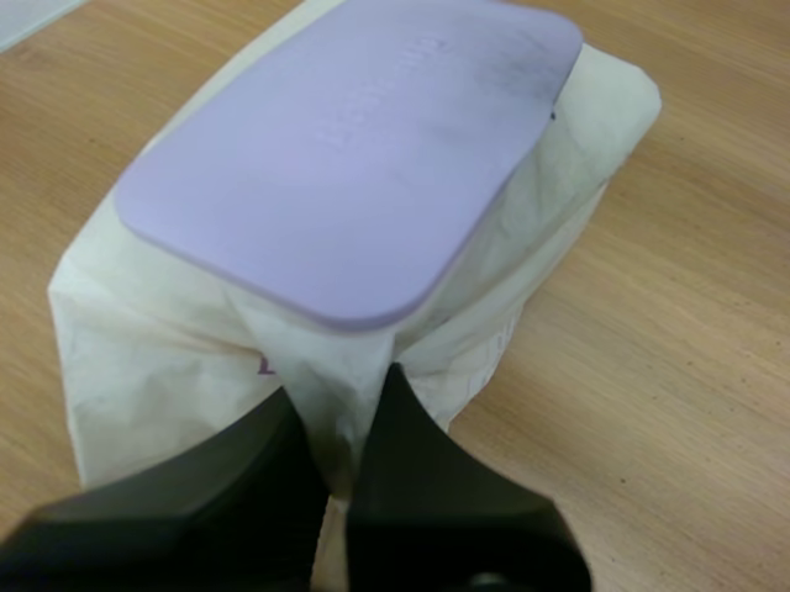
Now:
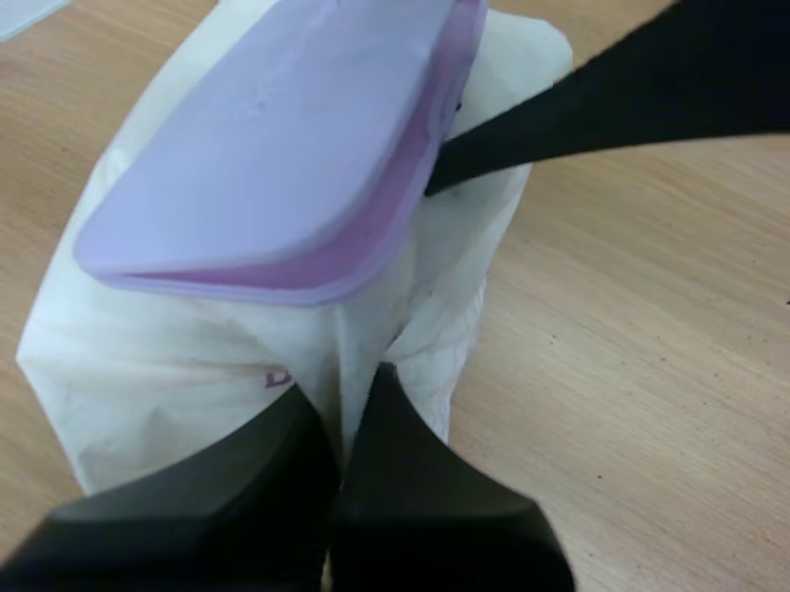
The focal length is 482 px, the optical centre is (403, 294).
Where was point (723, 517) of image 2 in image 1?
[750, 526]
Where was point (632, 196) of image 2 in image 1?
[660, 197]
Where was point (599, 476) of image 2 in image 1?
[622, 480]
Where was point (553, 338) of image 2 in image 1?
[577, 339]
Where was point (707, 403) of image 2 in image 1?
[734, 410]
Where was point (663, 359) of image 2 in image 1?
[689, 363]
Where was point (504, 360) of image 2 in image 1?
[527, 361]
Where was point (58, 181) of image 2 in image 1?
[86, 172]
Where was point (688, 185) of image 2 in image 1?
[717, 187]
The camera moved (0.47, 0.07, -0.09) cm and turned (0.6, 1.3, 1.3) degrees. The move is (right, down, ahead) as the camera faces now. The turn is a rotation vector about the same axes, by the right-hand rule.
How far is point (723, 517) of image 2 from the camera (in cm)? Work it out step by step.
Match in image 1: (750, 526)
Lens distortion: small
With the camera's turn undone = (750, 526) rotated by (-0.6, -1.3, -1.3) degrees = (740, 521)
Shift in x = 740 - 723 = 17 px
Pixels from centre = 740 - 403 = 337 px
Depth = (focal length × move right - pixels from centre × move ahead) / shift = (482 × 0.47 - 337 × (-0.09)) / 17 = (226.54 - (-30.33)) / 17 = 256.87 / 17 = 15.1 cm
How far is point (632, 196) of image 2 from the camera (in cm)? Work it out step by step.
Match in image 1: (660, 197)
Lens distortion: small
With the camera's turn undone = (660, 197) rotated by (-0.6, -1.3, -1.3) degrees = (643, 198)
Shift in x = 643 - 632 = 11 px
Pixels from centre = 643 - 403 = 240 px
Depth = (focal length × move right - pixels from centre × move ahead) / shift = (482 × 0.47 - 240 × (-0.09)) / 11 = (226.54 - (-21.6)) / 11 = 248.14 / 11 = 22.6 cm
